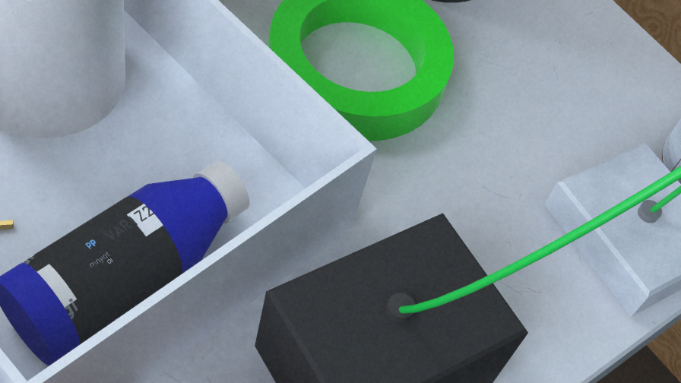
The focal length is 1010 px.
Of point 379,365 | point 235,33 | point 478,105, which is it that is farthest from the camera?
point 478,105

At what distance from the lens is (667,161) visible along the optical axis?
23.95 inches

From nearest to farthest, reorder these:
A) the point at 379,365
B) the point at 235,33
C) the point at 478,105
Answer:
the point at 379,365
the point at 235,33
the point at 478,105

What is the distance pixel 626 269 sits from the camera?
1.778 feet

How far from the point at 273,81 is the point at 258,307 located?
11.7 centimetres

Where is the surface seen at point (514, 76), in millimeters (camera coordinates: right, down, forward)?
(110, -73, 641)

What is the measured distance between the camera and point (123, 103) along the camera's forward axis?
0.58 metres

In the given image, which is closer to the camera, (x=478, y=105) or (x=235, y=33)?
(x=235, y=33)

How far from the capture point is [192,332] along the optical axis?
19.33 inches

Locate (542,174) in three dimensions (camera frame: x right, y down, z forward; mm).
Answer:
(120, -10, 601)

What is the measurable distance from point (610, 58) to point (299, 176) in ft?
0.78

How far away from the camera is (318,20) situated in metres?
0.63

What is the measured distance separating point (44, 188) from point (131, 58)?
10.2 centimetres

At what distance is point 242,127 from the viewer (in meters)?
0.58

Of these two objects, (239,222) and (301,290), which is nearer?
(301,290)

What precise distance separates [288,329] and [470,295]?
0.288 ft

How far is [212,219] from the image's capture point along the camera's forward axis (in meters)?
0.50

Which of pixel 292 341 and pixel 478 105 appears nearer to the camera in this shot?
pixel 292 341

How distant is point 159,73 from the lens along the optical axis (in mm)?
593

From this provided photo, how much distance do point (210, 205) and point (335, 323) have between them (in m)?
0.10

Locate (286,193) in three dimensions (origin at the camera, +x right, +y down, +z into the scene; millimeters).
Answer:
(-30, 1, 561)

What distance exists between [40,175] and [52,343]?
12.0cm

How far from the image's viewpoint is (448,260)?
482 mm
